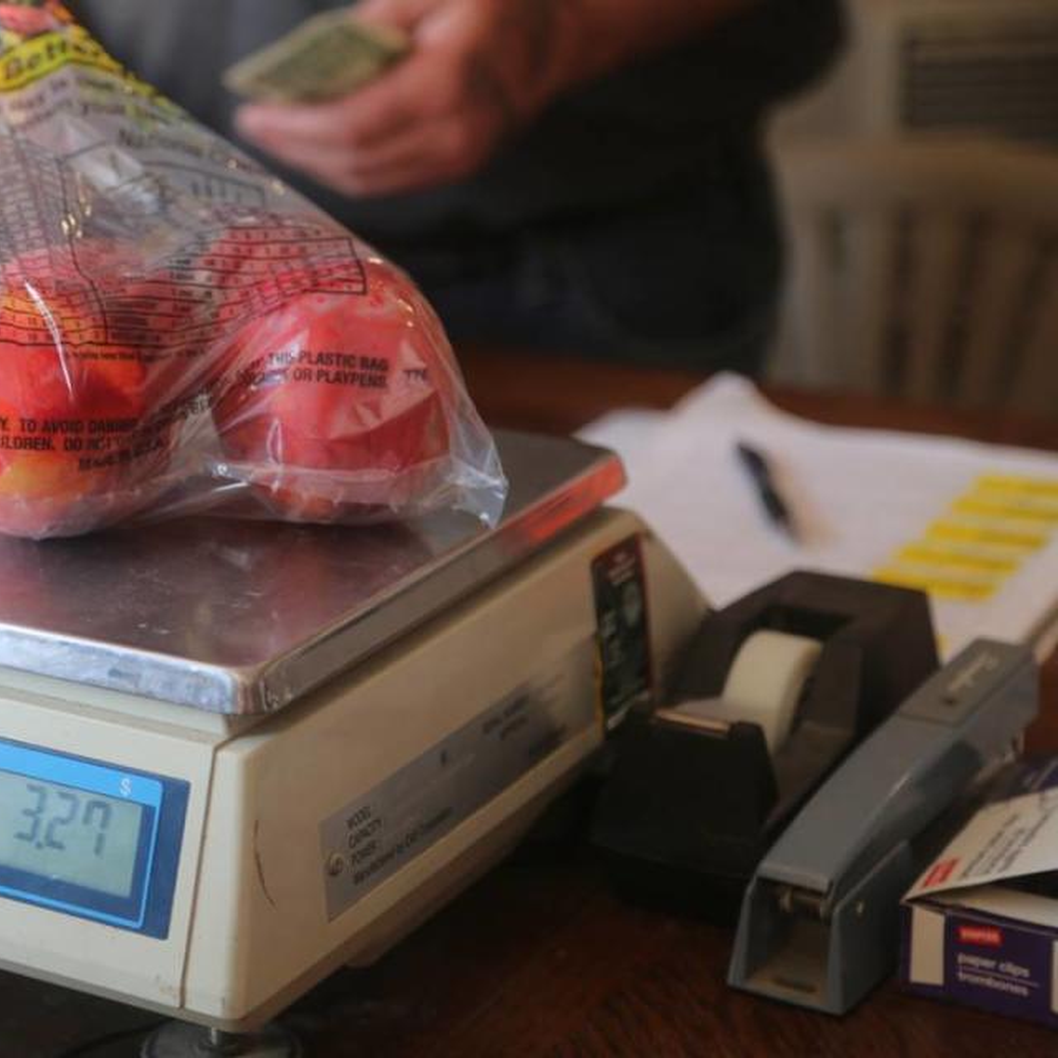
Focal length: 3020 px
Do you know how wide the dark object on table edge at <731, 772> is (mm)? ~66 mm.
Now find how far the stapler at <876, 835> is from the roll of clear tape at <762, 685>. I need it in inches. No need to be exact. ~3 in.
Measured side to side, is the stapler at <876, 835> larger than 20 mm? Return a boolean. True
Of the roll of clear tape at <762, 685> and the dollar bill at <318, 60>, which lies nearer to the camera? The roll of clear tape.
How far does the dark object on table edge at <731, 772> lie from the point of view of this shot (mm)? ~1085 mm.
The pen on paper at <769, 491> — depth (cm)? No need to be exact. ~148 cm.
